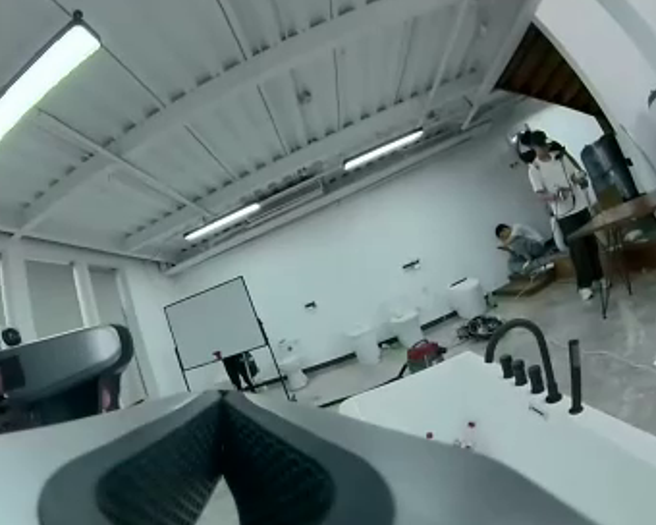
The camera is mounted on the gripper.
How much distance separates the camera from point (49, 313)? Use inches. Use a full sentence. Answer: The estimated depth of point (49, 313) from the camera is 87.0 inches.
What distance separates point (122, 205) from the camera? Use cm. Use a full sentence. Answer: Along the camera's viewing axis, point (122, 205) is 280.3 centimetres out.
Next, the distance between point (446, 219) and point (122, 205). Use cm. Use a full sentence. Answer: The distance from point (446, 219) to point (122, 205) is 484.2 centimetres.
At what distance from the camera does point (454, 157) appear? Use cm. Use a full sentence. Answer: The range from the camera to point (454, 157) is 495.1 centimetres.
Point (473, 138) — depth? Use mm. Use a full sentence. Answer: Point (473, 138) sits 4983 millimetres from the camera.
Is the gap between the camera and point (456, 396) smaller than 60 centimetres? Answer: no
